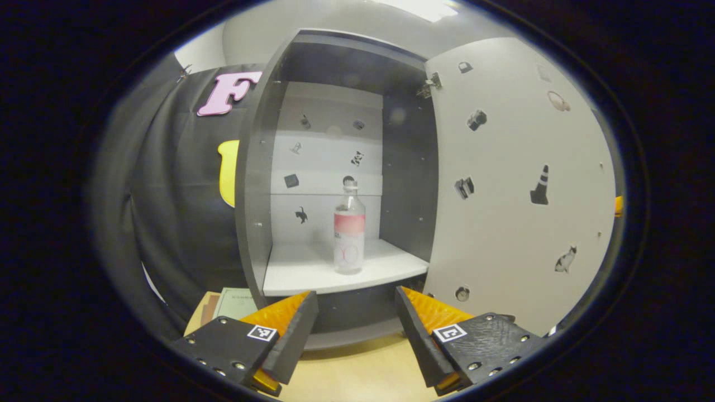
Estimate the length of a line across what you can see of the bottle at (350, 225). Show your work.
True size ~ 5.7 cm
Edge pixels: (334, 225), (365, 225)
Size in pixels = 365 - 334 = 31 px
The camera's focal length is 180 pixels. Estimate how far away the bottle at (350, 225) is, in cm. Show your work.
Distance from the camera = focal length * true size / size in pixels = 180 * 5.7 / 31 = 33.1 cm
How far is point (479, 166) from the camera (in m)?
0.24
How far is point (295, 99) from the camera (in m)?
0.46
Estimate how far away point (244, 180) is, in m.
0.18
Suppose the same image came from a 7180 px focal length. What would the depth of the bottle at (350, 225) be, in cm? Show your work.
Distance from the camera = focal length * true size / size in pixels = 7180 * 5.7 / 31 = 1320.2 cm
